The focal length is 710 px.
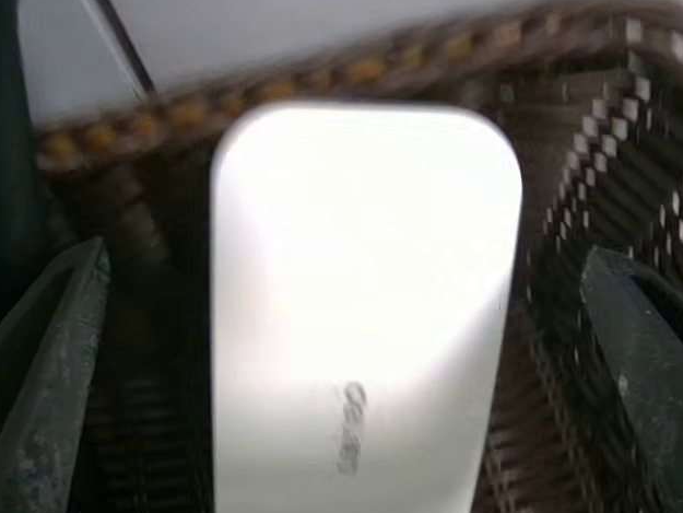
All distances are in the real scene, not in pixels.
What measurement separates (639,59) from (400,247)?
0.07 m

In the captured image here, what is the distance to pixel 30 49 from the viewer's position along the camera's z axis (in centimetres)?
14.8

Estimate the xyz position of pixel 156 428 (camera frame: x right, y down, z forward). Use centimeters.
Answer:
(-6.1, 5.7, 22.6)

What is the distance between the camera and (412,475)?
0.15 metres

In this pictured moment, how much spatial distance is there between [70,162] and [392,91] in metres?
0.07

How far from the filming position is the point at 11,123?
0.10 metres

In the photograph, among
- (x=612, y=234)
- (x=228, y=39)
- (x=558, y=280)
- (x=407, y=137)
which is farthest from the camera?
(x=558, y=280)

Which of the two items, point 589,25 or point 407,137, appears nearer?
point 407,137

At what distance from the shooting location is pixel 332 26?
162mm

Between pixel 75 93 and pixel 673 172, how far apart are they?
14.1 cm

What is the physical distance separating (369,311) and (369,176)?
1.04 inches

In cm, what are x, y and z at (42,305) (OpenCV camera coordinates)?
(-4.6, 0.7, 10.3)

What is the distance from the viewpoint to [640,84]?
0.543ft

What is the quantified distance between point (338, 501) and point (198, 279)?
83mm

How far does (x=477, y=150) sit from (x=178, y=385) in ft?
0.47

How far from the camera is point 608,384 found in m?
0.21

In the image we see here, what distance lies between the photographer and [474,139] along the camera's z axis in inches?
5.23

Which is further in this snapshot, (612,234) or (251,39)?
(612,234)

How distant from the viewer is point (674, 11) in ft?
0.53

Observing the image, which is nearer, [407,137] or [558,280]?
[407,137]

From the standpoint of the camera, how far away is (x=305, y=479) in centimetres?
15.0

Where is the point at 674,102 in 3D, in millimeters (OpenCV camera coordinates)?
(73, -34, 162)

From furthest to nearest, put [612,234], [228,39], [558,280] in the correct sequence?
[558,280], [612,234], [228,39]
